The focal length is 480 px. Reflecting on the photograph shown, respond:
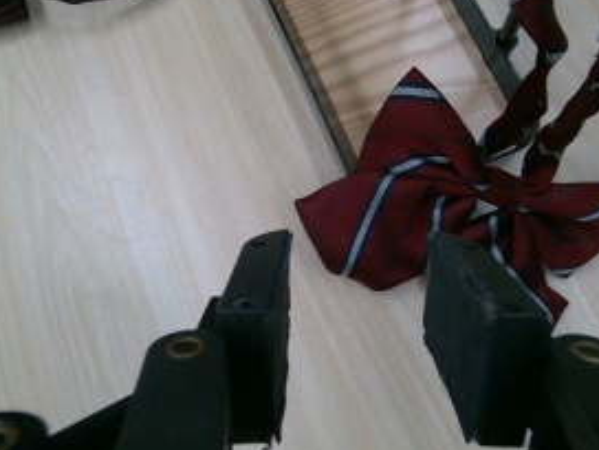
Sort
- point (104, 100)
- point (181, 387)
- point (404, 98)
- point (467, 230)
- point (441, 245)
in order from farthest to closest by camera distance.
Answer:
point (104, 100), point (467, 230), point (404, 98), point (441, 245), point (181, 387)

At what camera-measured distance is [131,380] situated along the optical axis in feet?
0.837

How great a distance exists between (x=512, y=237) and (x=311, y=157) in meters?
0.112

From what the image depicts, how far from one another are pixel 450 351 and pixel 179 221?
0.681ft

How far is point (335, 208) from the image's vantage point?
22.8cm

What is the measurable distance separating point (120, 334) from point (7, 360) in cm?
6.4

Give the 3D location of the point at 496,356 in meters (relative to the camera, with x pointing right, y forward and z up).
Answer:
(0.029, 0.070, -0.020)

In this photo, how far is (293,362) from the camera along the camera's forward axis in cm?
24.9

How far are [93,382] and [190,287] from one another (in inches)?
2.82

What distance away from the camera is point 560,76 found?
0.867 ft

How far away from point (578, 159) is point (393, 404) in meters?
0.164

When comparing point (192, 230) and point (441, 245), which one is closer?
point (441, 245)

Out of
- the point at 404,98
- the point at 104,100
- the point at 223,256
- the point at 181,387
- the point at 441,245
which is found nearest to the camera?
the point at 181,387

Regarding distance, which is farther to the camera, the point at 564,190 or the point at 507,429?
the point at 564,190

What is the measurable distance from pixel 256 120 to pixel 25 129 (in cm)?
13.9

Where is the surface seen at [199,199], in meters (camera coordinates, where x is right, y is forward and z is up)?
(-0.056, 0.269, 0.014)

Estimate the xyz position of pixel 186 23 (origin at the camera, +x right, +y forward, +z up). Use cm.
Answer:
(-6.8, 29.1, 12.1)

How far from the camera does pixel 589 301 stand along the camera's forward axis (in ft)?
0.798

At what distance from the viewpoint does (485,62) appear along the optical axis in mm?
257

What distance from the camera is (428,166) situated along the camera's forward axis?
0.220 m

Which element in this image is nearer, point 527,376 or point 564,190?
point 527,376

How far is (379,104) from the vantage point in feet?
0.850

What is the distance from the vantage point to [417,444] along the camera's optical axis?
0.778 ft
